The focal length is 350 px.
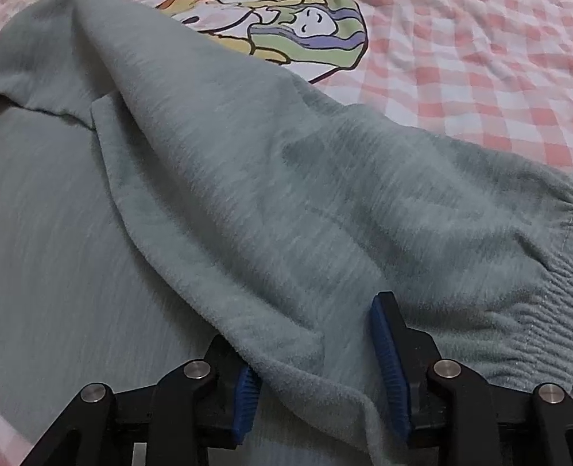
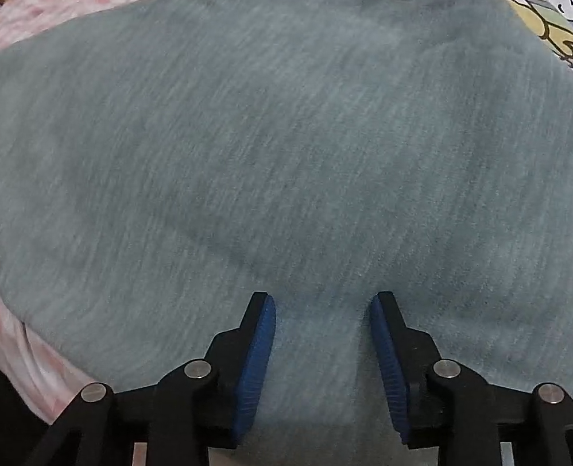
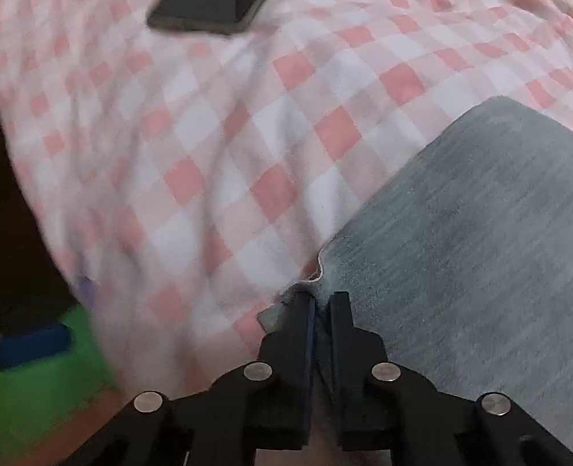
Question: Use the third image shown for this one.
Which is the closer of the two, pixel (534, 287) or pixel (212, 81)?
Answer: Pixel (534, 287).

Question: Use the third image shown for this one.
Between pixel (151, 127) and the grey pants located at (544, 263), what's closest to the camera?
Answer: The grey pants located at (544, 263).

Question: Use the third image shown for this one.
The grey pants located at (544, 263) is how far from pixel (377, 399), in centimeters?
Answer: 6 cm.

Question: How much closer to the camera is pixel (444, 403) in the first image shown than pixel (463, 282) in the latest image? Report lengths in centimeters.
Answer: 3 cm.

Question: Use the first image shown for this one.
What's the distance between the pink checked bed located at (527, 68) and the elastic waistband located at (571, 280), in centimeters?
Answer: 19 cm.

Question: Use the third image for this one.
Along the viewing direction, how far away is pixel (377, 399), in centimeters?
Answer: 7 cm.

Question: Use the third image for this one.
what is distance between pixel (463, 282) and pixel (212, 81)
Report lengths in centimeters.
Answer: 14 cm.

